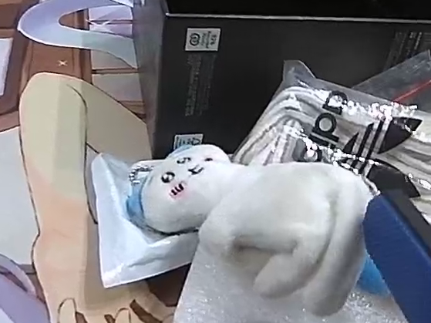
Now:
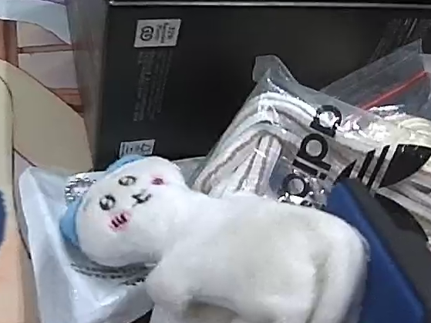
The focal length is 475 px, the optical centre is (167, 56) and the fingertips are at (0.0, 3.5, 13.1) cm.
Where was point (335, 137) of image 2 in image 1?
[341, 115]
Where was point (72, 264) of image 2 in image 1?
[133, 222]
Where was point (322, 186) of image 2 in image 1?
[332, 153]
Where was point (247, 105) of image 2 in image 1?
[275, 97]
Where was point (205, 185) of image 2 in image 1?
[243, 159]
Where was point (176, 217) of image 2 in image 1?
[222, 180]
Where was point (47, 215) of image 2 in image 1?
[113, 186]
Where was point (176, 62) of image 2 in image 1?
[218, 65]
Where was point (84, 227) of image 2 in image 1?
[148, 197]
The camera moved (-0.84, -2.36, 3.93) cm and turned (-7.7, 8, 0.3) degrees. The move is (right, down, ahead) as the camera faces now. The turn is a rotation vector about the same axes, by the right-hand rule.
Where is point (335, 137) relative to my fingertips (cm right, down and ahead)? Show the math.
In image 1: (341, 115)
Lens distortion: large, but it has little effect on this depth
Without the rotation = (341, 115) rotated by (7.7, -8, -0.3) degrees = (268, 49)
Shift in y = 49 - 137 = -88 px
Pixels from centre = 49 - 56 = -7 px
Depth = (focal length * move down - pixels from centre * move ahead) / shift = (475 * (-2.36) - (-7) * 3.93) / (-88) = (-1121 - (-27.51)) / (-88) = -1093.49 / (-88) = 12.4 cm
Right of the camera: about 4.6 cm
Down from the camera: about 2.3 cm
Offset = (right, down, depth) - fingertips = (4.6, 2.3, 12.4) - (0.0, 3.5, 13.1) = (4.6, -1.2, -0.7) cm
Between the fingers? maybe
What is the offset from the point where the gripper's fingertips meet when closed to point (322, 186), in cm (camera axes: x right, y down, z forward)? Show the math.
In image 1: (332, 153)
Lens distortion: large, but it has little effect on this depth
Without the rotation = (332, 153) rotated by (7.7, -8, -0.3) degrees = (259, 85)
Shift in y = 85 - 186 = -101 px
Pixels from centre = 85 - 56 = 29 px
Depth = (focal length * move down - pixels from centre * move ahead) / shift = (475 * (-2.36) - 29 * 3.93) / (-101) = (-1121 - 113.97) / (-101) = -1234.97 / (-101) = 12.2 cm
Right of the camera: about 4.3 cm
Down from the camera: about 3.6 cm
Offset = (right, down, depth) - fingertips = (4.3, 3.6, 12.2) - (0.0, 3.5, 13.1) = (4.3, 0.1, -0.9) cm
Between the fingers? maybe
